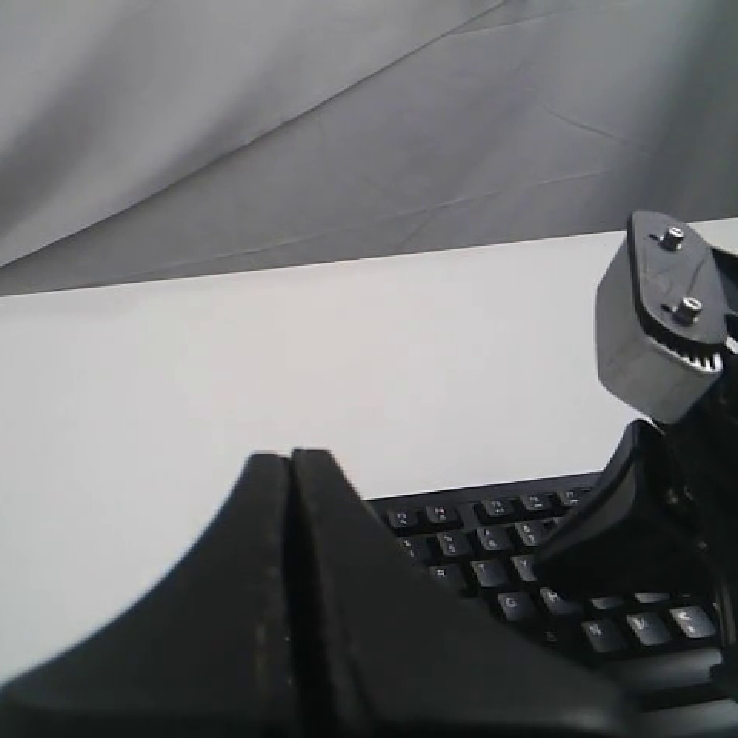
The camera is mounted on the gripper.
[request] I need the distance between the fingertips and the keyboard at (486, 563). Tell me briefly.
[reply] Something like 242 mm.
